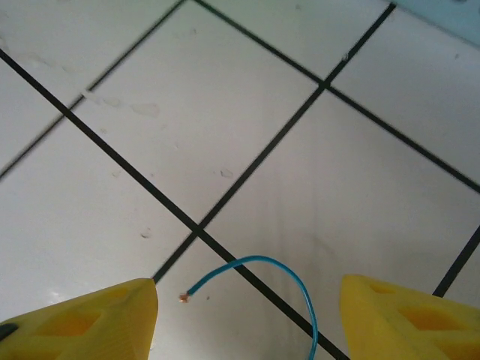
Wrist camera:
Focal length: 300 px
Prompt: Sideways distance, fingertips to the teal basket near (457,16)? Report lengths in m. Use a full sentence.
Response: The sideways correction needed to align the end effector with the teal basket near (457,16) is 0.106 m right.

Prompt: Does the TCP fall short of the teal basket near (457,16) after 0.05 m along its heading?
Response: Yes.

Prompt: How far above or below the gripper's pointing line does the teal basket near (457,16) sit in the in-hand camera? Report lengths in m. Use a full sentence.
Response: To bring the jaws onto the teal basket near (457,16) vertically in the wrist view, the gripper should travel 0.081 m up.

